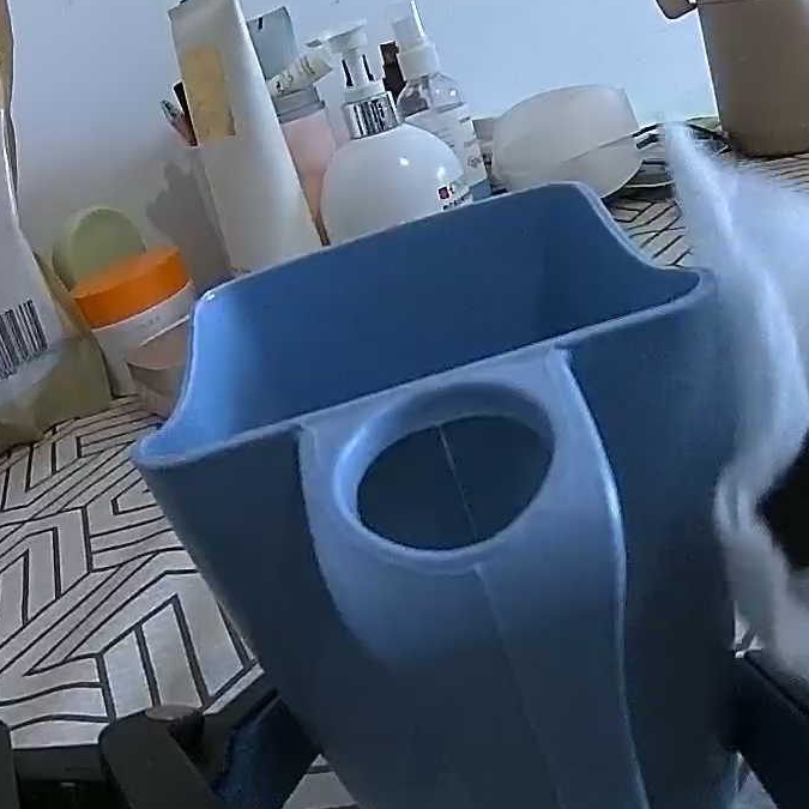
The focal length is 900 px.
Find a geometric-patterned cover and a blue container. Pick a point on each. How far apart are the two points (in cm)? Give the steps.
Geometric-patterned cover: at (48, 603), depth ≈ 24.6 cm
Blue container: at (441, 451), depth ≈ 8.6 cm
Gap in the image plane ≈ 14.3 cm
Depth gap = 24.6 - 8.6 = 16.0 cm
Straight-line distance = √(gap in the image plane² + depth gap²) = √(14.3² + 16.0²) = 21.5 cm
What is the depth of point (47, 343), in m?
0.35
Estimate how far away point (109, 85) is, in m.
0.42
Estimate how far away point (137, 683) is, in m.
0.20
